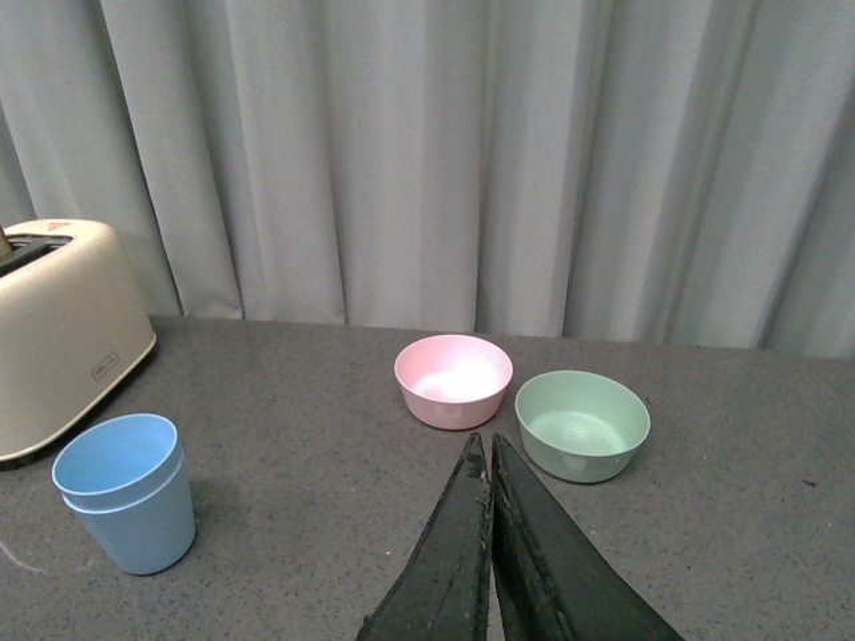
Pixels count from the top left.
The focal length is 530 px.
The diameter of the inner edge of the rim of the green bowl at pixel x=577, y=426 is 112 millimetres.
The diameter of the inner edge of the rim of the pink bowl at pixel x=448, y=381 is 114 millimetres.
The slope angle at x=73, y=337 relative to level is 87 deg.
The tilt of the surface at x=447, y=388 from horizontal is 10 deg.
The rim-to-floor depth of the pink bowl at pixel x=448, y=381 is 44 millimetres.
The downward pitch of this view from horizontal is 29 deg.
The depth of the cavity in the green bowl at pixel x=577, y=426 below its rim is 44 millimetres.
